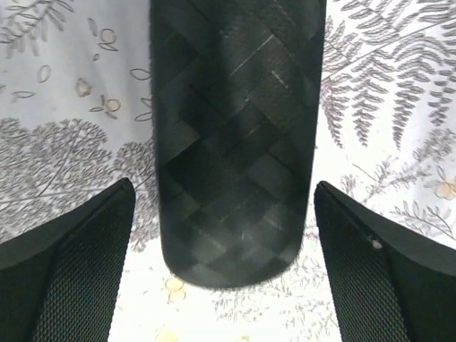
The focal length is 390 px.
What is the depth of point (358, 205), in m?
0.116
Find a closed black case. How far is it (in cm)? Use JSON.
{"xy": [235, 81], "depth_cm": 12.7}
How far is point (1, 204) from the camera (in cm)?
17.1
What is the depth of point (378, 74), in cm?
17.6
